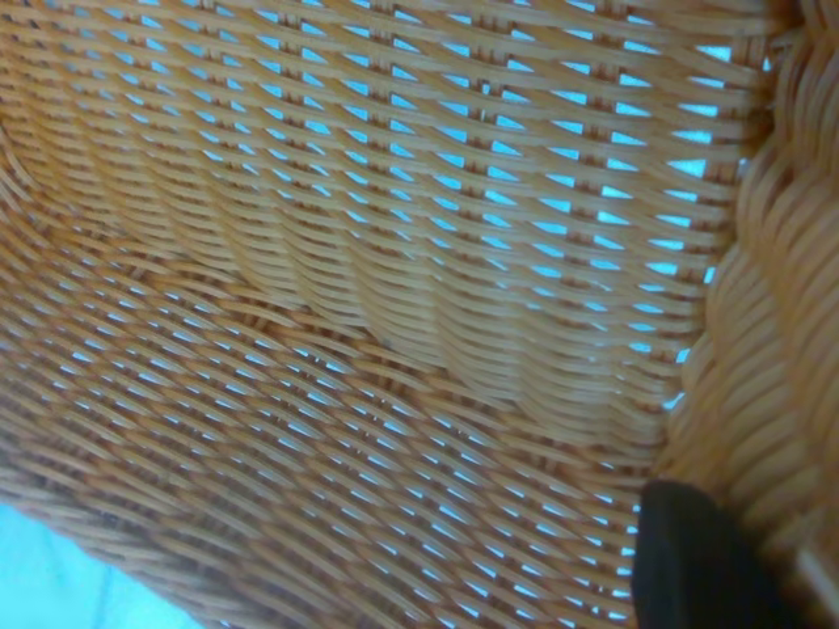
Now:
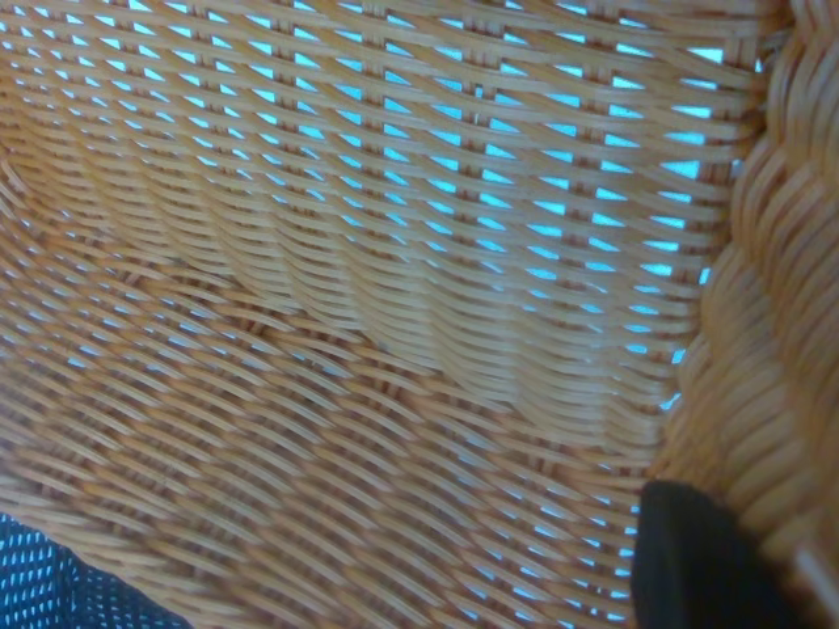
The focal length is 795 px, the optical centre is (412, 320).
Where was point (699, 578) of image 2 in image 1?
on the gripper
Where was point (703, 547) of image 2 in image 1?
on the gripper
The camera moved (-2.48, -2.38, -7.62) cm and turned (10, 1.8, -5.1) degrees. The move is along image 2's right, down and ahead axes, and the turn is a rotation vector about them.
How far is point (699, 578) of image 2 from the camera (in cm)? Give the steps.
Same point in image 1: it moves with the camera, so can't triangulate
Depth ≈ 9.2 cm
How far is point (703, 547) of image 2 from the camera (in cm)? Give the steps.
Same point in image 1: it moves with the camera, so can't triangulate
Depth ≈ 9.8 cm
